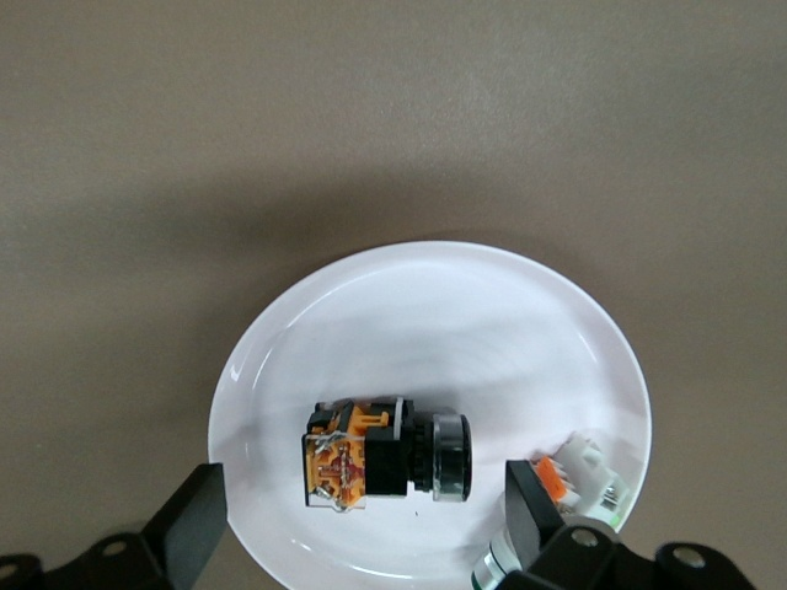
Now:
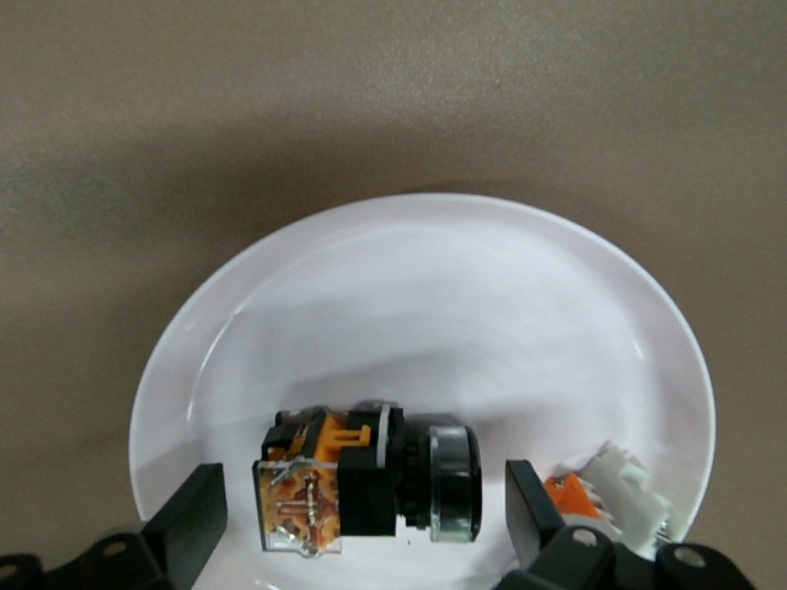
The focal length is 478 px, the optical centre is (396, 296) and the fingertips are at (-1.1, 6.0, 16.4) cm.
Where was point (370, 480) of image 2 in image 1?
[388, 450]
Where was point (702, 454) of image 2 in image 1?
[643, 441]
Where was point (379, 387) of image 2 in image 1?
[395, 383]
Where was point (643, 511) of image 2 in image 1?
[596, 480]
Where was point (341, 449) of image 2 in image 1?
[366, 428]
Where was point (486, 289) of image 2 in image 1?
[478, 311]
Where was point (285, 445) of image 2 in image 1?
[324, 425]
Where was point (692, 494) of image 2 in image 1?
[637, 471]
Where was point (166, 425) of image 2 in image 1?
[234, 413]
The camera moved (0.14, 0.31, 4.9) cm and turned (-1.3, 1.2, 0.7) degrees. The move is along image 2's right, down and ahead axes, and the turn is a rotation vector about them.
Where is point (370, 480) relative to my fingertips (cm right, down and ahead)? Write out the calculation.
Match in image 1: (388, 450)
Lens distortion: small
Without the rotation = (388, 450) rotated by (1.3, -1.2, -0.7) degrees = (380, 438)
Shift in y = 438 - 480 = -42 px
Pixels from centre = 438 - 296 = 142 px
Depth = (focal length · move down - pixels from centre · move ahead) / shift = (478 · 0.31 - 142 · 4.9) / (-42) = (148.18 - 695.8) / (-42) = -547.62 / (-42) = 13.0 cm
Right of the camera = (x - centre x) · depth / focal length = (370 - 396) · 13.0 / 478 = -0.7 cm
Down from the camera = (y - centre y) · depth / focal length = (480 - 296) · 13.0 / 478 = 5.0 cm
Offset = (right, down, depth) - fingertips = (-0.7, 5.0, 13.0) - (-1.1, 6.0, 16.4) = (0.4, -1.0, -3.4) cm
If I closed now, would that point be between the fingertips? maybe
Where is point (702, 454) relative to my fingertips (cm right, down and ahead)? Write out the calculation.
Match in image 1: (643, 441)
Lens distortion: small
Without the rotation = (643, 441) rotated by (1.3, -1.2, -0.7) degrees = (631, 425)
Shift in x = 631 - 702 = -71 px
Pixels from centre = 631 - 396 = 235 px
Depth = (focal length · move right - pixels from centre · move ahead) / shift = (478 · 0.14 - 235 · 4.9) / (-71) = (66.92 - 1151.5) / (-71) = -1084.58 / (-71) = 15.3 cm
Right of the camera ≈ 10.0 cm
Down from the camera ≈ 5.1 cm
Offset = (right, down, depth) - fingertips = (10.0, 5.1, 15.3) - (-1.1, 6.0, 16.4) = (11.1, -0.9, -1.1) cm
If I closed now, would that point be between the fingertips? no
